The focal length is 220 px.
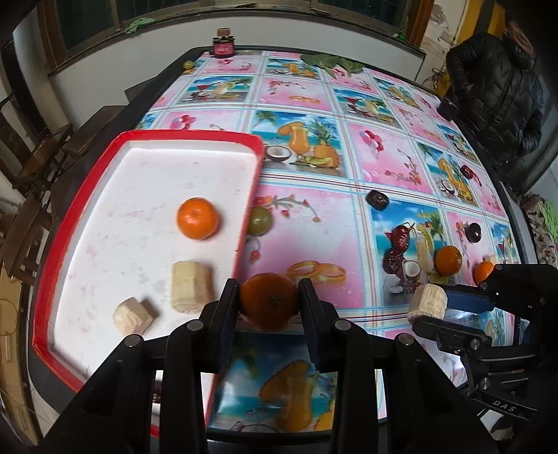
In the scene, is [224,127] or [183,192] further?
[224,127]

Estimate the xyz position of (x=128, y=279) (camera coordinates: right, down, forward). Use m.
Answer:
(-0.130, 0.047, 0.166)

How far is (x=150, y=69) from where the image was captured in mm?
970

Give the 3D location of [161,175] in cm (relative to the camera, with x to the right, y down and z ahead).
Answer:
(-12.5, -6.3, 22.5)

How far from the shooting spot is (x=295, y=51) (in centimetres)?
48.0

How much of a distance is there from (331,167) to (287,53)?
483 mm

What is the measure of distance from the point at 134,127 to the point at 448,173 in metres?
0.56

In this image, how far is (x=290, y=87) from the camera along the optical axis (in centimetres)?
35.3

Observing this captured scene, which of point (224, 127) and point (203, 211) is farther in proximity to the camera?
point (224, 127)

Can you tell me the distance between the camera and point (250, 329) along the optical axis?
0.528 feet

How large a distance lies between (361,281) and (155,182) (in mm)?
243

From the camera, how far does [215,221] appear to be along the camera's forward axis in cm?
17.9

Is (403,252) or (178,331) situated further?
(403,252)

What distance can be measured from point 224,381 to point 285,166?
0.755ft

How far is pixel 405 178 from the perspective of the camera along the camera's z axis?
25.5 cm

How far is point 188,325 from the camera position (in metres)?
0.08

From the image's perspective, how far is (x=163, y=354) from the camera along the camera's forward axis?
0.213ft

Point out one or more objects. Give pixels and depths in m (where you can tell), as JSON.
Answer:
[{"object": "small jar", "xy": [223, 43]}, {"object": "worktop", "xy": [400, 167], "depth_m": 0.265}]
